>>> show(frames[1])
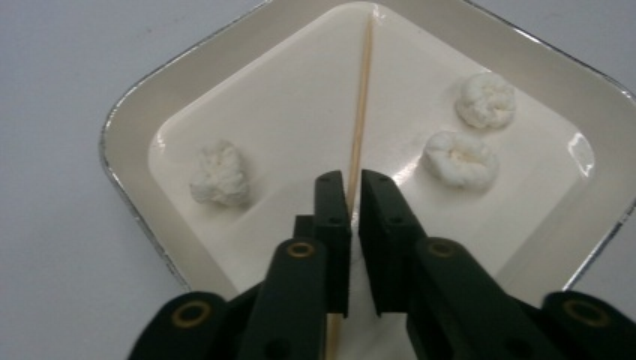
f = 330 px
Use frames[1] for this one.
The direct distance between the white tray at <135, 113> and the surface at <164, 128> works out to 12mm.
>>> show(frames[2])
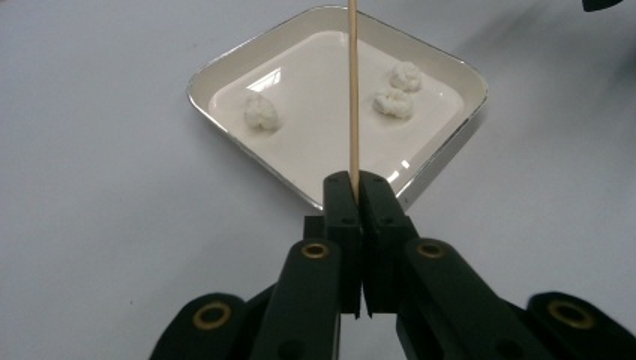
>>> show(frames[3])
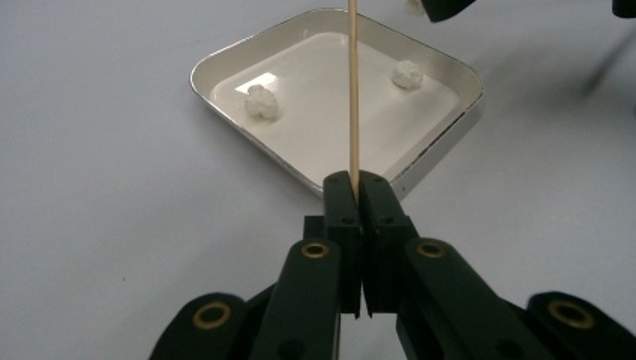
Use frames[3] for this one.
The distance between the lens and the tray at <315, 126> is 201mm.
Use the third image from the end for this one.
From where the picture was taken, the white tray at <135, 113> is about 125mm away.
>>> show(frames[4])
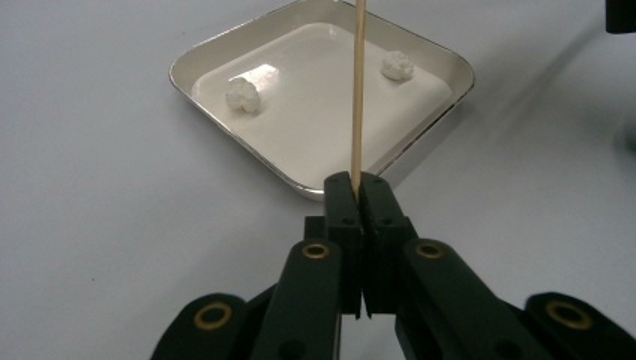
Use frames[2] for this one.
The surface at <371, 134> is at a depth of 201mm.
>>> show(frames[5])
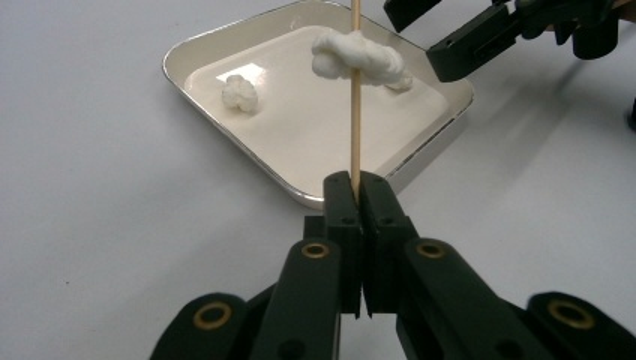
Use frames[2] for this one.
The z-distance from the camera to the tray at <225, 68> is 217mm.
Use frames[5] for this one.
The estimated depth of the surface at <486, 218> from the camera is 165mm.
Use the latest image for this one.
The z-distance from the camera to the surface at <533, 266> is 151mm.
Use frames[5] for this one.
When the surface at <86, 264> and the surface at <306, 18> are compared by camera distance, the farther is the surface at <306, 18>.
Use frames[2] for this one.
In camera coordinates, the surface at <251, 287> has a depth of 148mm.
